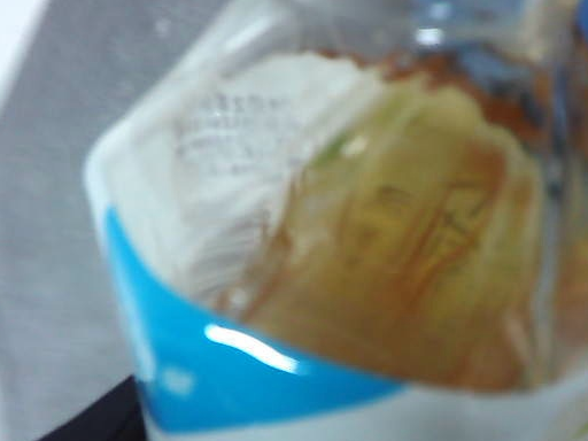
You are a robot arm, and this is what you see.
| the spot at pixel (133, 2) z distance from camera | 48.1 centimeters |
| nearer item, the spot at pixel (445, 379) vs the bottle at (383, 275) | the spot at pixel (445, 379) |
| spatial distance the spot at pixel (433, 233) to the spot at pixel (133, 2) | 41.8 centimeters |
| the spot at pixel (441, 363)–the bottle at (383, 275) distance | 6.0 centimeters |
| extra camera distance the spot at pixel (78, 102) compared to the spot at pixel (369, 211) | 37.0 centimeters |
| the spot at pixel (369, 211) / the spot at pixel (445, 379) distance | 8.5 centimeters |
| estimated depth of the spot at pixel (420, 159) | 19.1 centimeters |
